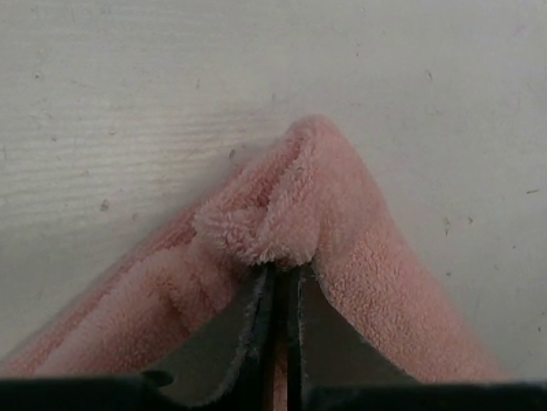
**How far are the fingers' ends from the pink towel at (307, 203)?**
roughly 2 cm

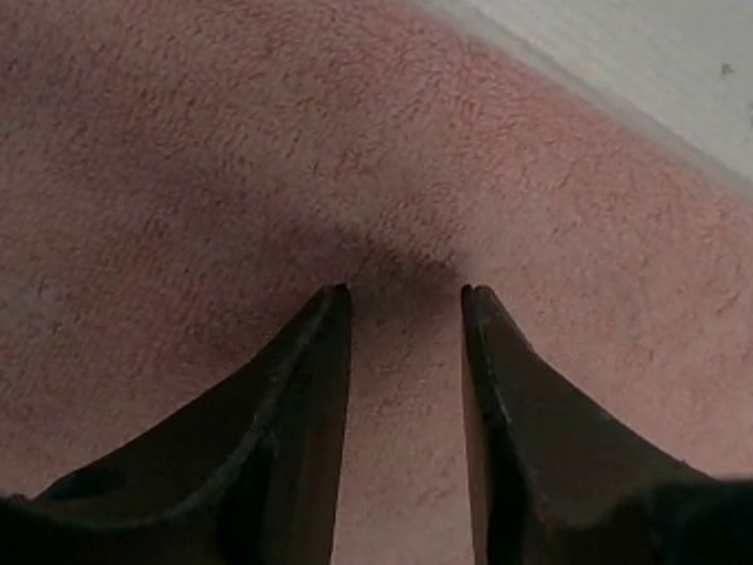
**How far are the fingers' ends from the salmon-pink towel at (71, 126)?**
roughly 6 cm

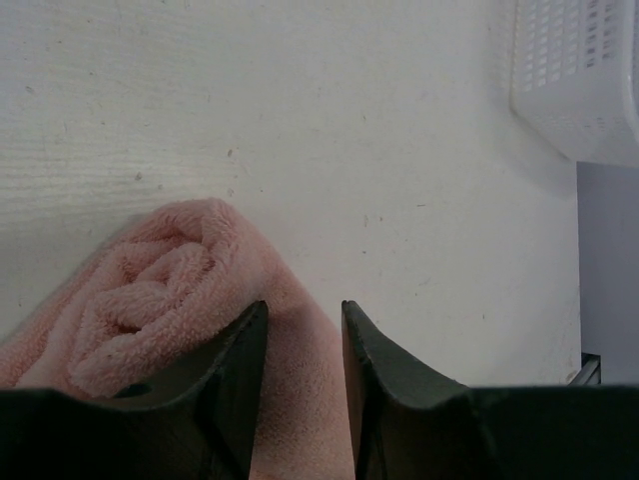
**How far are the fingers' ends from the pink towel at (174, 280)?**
roughly 5 cm

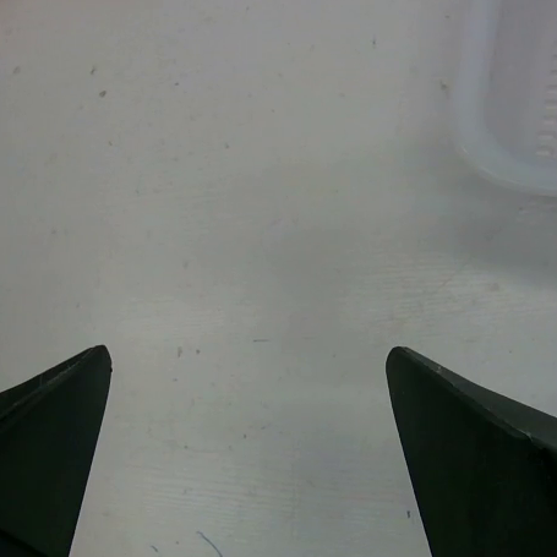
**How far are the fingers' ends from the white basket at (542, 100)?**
roughly 26 cm

